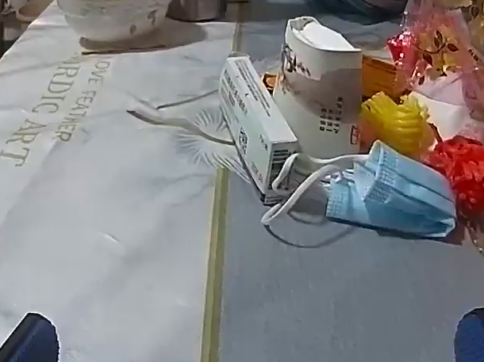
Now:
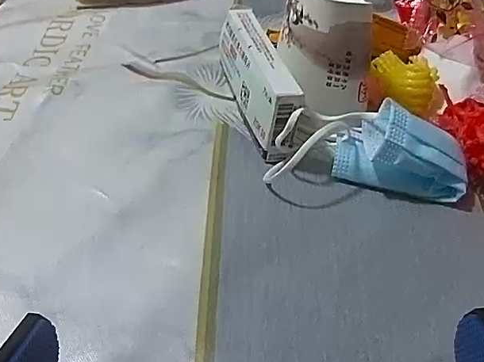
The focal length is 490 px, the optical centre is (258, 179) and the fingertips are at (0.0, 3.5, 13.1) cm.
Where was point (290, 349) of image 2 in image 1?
out of view
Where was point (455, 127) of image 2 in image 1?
[444, 164]
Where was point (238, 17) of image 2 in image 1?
[236, 65]
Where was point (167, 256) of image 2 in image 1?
[172, 295]
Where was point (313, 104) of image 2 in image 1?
[307, 148]
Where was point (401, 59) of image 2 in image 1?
[393, 99]
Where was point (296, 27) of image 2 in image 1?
[290, 74]
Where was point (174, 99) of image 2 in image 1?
[177, 144]
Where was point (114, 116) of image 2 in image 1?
[120, 161]
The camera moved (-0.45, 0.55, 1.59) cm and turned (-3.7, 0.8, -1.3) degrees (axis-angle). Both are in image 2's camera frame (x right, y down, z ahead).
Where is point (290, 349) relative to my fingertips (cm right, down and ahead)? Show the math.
Same point in image 1: out of view, so can't triangulate
Depth ≈ 18.5 cm
Right of the camera ≈ 1.2 cm
Down from the camera ≈ 6.8 cm
From the fingertips = (right, down, depth) - fingertips = (1.2, 6.8, 18.5) - (0.0, 3.5, 13.1) = (1.2, 3.3, 5.4) cm
Between the fingers? no
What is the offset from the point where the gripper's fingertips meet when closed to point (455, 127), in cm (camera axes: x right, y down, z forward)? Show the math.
Same point in image 1: (444, 164)
Lens distortion: too large to triangulate
Depth ≈ 26.8 cm
Right of the camera ≈ 11.4 cm
Down from the camera ≈ -3.0 cm
From the fingertips = (right, down, depth) - fingertips = (11.4, -3.0, 26.8) - (0.0, 3.5, 13.1) = (11.4, -6.5, 13.7) cm
Between the fingers? no
